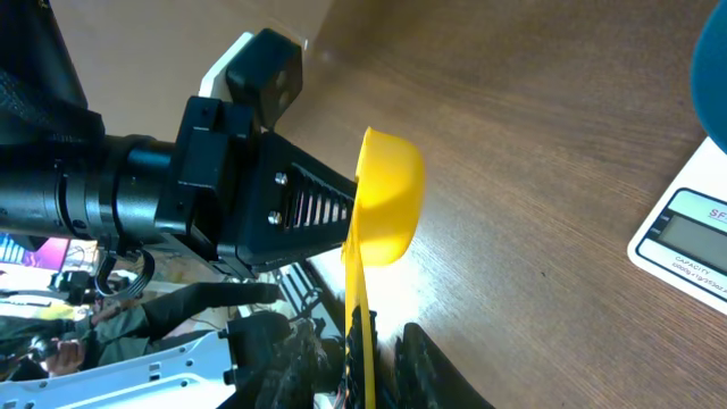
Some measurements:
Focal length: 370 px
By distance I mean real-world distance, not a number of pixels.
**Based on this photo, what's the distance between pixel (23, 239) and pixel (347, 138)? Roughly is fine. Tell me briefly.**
From pixel (23, 239) to pixel (347, 138) it is 471 millimeters.

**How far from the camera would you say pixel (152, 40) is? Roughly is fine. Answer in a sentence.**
Relative to the camera, pixel (152, 40) sits at a depth of 690 millimeters.

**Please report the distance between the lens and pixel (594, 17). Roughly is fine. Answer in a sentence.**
From where the picture was taken, pixel (594, 17) is about 356 millimeters away.

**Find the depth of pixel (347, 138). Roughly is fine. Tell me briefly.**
The scene depth at pixel (347, 138) is 620 millimeters.

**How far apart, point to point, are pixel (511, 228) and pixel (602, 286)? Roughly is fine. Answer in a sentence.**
The direct distance between pixel (511, 228) and pixel (602, 286) works out to 93 millimeters.

